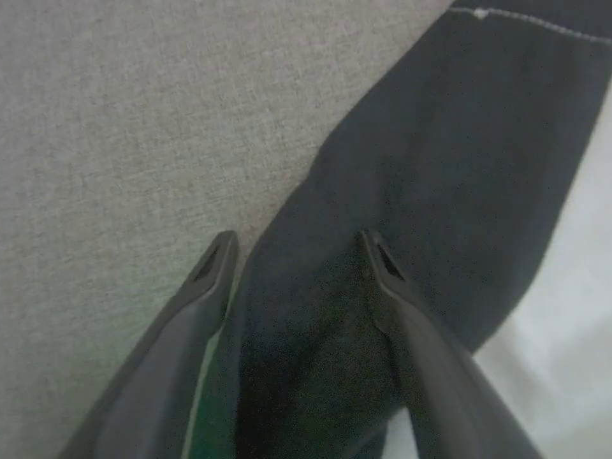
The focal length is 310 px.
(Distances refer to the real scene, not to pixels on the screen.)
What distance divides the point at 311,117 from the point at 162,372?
89 mm

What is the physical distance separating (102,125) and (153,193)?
0.121 feet

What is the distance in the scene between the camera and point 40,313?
0.376 ft

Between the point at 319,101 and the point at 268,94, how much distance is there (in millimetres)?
19

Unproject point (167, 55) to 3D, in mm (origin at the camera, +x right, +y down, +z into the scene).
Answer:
(-54, -69, 117)

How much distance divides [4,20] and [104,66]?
0.067 meters

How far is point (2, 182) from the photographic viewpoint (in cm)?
12.1

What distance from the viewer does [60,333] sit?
113 millimetres

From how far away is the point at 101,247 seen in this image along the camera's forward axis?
0.373 ft

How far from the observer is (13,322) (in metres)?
0.116

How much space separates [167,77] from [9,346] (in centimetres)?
12.5

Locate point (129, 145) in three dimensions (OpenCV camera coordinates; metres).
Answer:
(-0.068, -0.033, 0.116)

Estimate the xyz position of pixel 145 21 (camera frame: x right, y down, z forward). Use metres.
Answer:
(-0.066, -0.086, 0.120)

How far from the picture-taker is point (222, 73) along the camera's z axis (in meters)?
0.114

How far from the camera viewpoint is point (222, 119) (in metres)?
0.113

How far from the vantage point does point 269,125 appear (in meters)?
0.111

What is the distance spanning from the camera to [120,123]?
11.7 centimetres

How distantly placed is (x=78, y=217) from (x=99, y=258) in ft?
0.061
